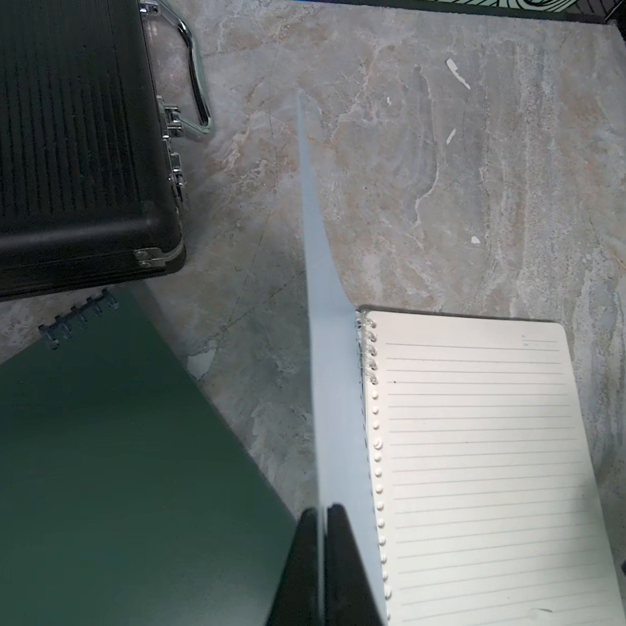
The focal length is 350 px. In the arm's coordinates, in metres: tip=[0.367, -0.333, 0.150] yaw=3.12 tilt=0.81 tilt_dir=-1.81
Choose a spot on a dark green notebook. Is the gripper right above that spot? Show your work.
Dark green notebook: pixel (70, 498)
Where the gripper would land: (277, 472)
Offset right in the image ≈ -0.114 m
Offset up in the image ≈ -0.010 m
Image right, in the arm's axes = (cos(yaw), sin(yaw)) = (cos(3.12), sin(3.12)) = (-1.000, 0.022)
Image up, in the arm's axes = (-sin(yaw), cos(yaw)) = (-0.022, -1.000)
Move = offset right × image right + offset up × image up = -0.114 × (-1.000, 0.022) + (-0.010) × (-0.022, -1.000) = (0.114, 0.007) m
New position = tip + move = (0.367, -0.333) + (0.114, 0.007) = (0.481, -0.326) m
Length of the move = √(0.114² + 0.007²) = 0.114 m
Lined up (within 0.02 m)? 0.114 ≥ 0.02, so no
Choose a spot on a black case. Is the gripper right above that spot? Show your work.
Black case: pixel (1, 188)
Where the gripper would land: (277, 472)
Offset right in the image ≈ -0.147 m
Offset up in the image ≈ 0.131 m
Image right, in the arm's axes = (cos(yaw), sin(yaw)) = (cos(3.12), sin(3.12)) = (-1.000, 0.022)
Image up, in the arm's axes = (-sin(yaw), cos(yaw)) = (-0.022, -1.000)
Move = offset right × image right + offset up × image up = -0.147 × (-1.000, 0.022) + 0.131 × (-0.022, -1.000) = (0.144, -0.134) m
New position = tip + move = (0.367, -0.333) + (0.144, -0.134) = (0.511, -0.467) m
Length of the move = √(0.144² + (-0.134)²) = 0.197 m
Lined up (within 0.02 m)? 0.197 ≥ 0.02, so no
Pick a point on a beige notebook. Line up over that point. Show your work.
Beige notebook: pixel (488, 505)
Where the gripper would land: (277, 472)
Offset right in the image ≈ 0.147 m
Offset up in the image ≈ -0.024 m
Image right, in the arm's axes = (cos(yaw), sin(yaw)) = (cos(3.12), sin(3.12)) = (-1.000, 0.022)
Image up, in the arm's axes = (-sin(yaw), cos(yaw)) = (-0.022, -1.000)
Move = offset right × image right + offset up × image up = 0.147 × (-1.000, 0.022) + (-0.024) × (-0.022, -1.000) = (-0.146, 0.027) m
New position = tip + move = (0.367, -0.333) + (-0.146, 0.027) = (0.221, -0.306) m
Length of the move = √((-0.146)² + 0.027²) = 0.148 m
Lined up to begin with (within 0.02 m)? 0.148 ≥ 0.02, so no
